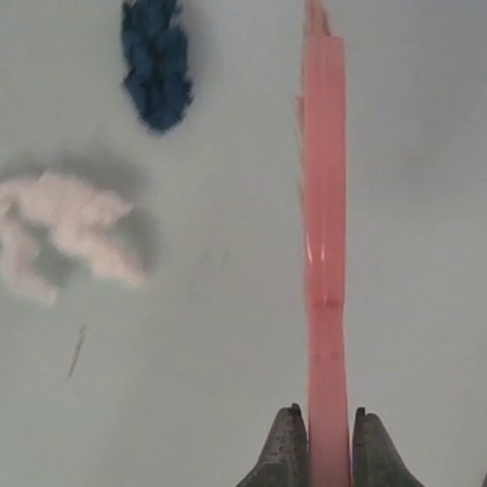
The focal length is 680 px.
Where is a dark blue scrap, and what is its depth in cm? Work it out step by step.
Location: (158, 86)
Endpoints: (126, 60), (186, 53)
Apparent size = sqrt((186 - 126)^2 + (60 - 53)^2) = 60 px
Actual size: about 2.6 cm
Distance from the camera = focal length * actual size / apparent size = 680 * 2.6 / 60 = 29.5 cm
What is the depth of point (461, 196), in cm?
36.6
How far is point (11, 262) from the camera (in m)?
0.294
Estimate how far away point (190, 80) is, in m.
0.297
